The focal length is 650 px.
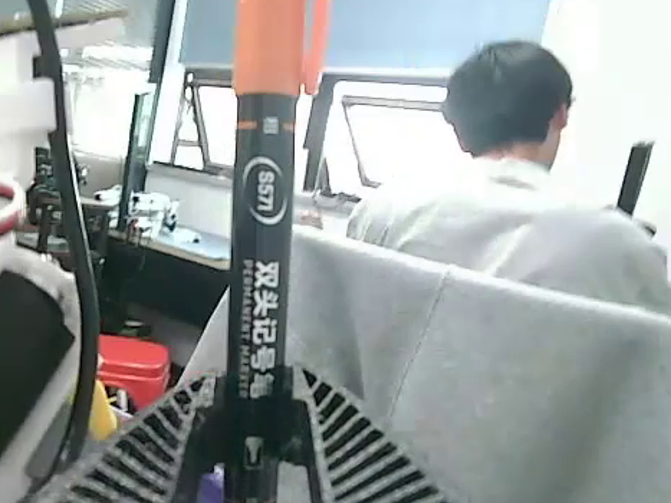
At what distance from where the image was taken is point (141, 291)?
1.955 meters

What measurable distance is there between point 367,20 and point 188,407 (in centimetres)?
200.9

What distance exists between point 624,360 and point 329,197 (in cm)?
145.7

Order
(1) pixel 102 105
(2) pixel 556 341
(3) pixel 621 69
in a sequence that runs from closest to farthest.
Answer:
(2) pixel 556 341 < (3) pixel 621 69 < (1) pixel 102 105

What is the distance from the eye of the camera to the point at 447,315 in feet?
1.798

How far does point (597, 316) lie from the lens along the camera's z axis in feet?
1.698

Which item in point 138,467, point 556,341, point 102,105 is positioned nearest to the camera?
point 138,467

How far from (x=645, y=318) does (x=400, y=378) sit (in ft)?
0.638

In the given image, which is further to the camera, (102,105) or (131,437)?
(102,105)

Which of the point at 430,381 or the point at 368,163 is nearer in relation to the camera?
the point at 430,381

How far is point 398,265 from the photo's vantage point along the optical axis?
566 millimetres

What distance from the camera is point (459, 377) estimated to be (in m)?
0.542

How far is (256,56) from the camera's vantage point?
4.65 inches

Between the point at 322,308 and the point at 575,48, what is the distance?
4.434 feet

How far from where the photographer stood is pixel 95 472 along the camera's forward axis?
0.313 ft

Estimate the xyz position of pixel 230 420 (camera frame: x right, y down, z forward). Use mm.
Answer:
(-21, 33, 127)

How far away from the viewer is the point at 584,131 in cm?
165.8

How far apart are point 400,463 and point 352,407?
1.7cm

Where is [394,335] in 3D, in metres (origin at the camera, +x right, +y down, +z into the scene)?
(0.051, 0.073, 0.565)

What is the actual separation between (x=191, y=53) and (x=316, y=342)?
2007mm

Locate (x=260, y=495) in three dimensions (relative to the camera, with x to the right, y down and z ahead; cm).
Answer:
(-1.5, 4.9, 12.9)

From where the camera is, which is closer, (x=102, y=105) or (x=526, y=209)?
(x=526, y=209)

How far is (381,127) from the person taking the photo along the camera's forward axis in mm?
1827
